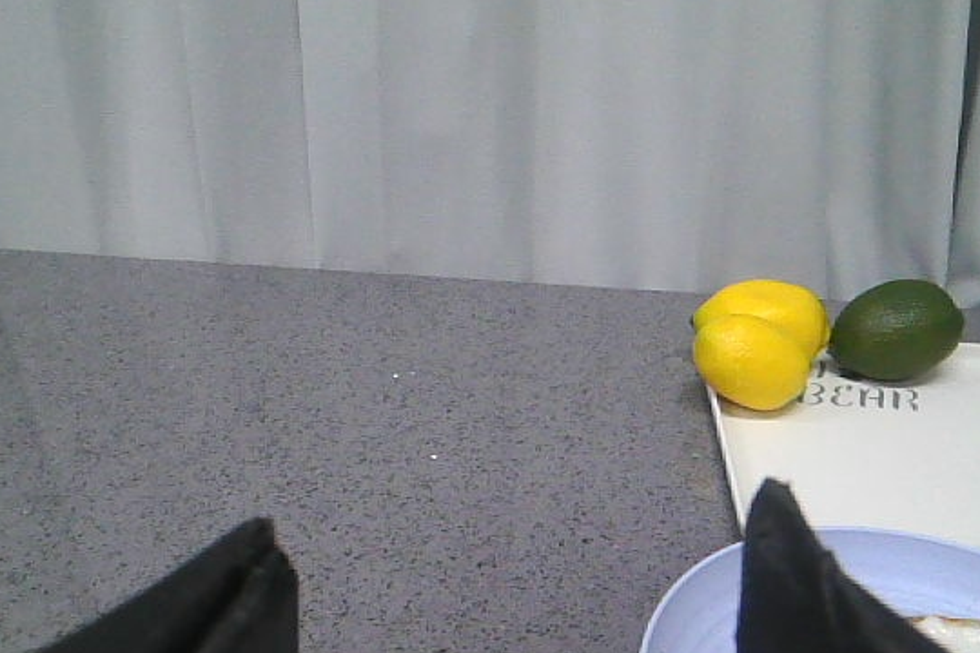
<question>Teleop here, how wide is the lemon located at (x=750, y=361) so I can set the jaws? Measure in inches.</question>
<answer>2.9</answer>
